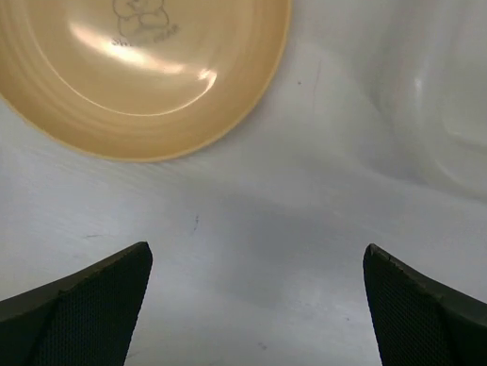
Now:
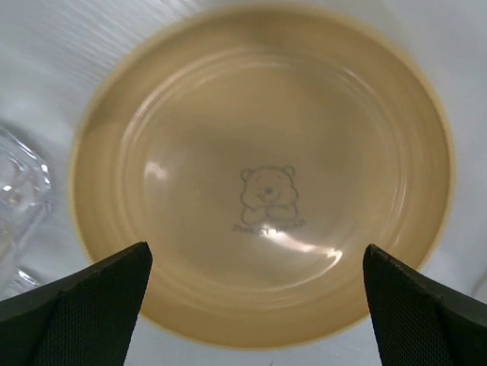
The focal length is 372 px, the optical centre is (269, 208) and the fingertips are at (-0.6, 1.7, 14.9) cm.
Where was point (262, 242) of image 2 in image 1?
[141, 61]
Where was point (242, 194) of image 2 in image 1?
[113, 4]
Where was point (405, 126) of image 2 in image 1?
out of view
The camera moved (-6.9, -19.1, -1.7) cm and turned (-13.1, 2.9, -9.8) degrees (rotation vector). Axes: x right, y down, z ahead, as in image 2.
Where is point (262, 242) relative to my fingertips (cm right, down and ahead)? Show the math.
In image 1: (141, 61)
Lens distortion: small
Corrected for the turn = (141, 61) rotated by (13.1, -2.9, 9.8) degrees = (139, -79)
Parallax in y = -79 − 242 = -321 px
Pixels from centre = -79 − 208 = -287 px
Depth = (focal length × move down − pixels from centre × move ahead) / parallax = (372 × (-19.1) − (-287) × (-1.7)) / (-321) = (-7105.2 − 487.9) / (-321) = -7593.1 / (-321) = 23.7 cm
Right of the camera = (x − centre x) × depth / focal length = (262 − 269) × 23.7 / 372 = -0.4 cm
Down from the camera = (y − centre y) × depth / focal length = (242 − 208) × 23.7 / 372 = 2.2 cm
Offset = (right, down, depth) − fingertips = (-0.4, 2.2, 23.7) − (-0.6, 1.7, 14.9) = (0.2, 0.5, 8.8) cm
Between the fingers? no
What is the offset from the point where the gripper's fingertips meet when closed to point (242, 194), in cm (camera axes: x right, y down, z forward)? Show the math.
In image 1: (113, 4)
Lens distortion: small
Corrected for the turn = (113, 4) rotated by (13.1, -2.9, 9.8) degrees = (112, -165)
Parallax in y = -165 − 194 = -359 px
Pixels from centre = -165 − 208 = -373 px
Depth = (focal length × move down − pixels from centre × move ahead) / parallax = (372 × (-19.1) − (-373) × (-1.7)) / (-359) = (-7105.2 − 634.1) / (-359) = -7739.3 / (-359) = 21.6 cm
Right of the camera = (x − centre x) × depth / focal length = (242 − 269) × 21.6 / 372 = -1.6 cm
Down from the camera = (y − centre y) × depth / focal length = (194 − 208) × 21.6 / 372 = -0.8 cm
Offset = (right, down, depth) − fingertips = (-1.6, -0.8, 21.6) − (-0.6, 1.7, 14.9) = (-1.0, -2.5, 6.7) cm
Between the fingers? no
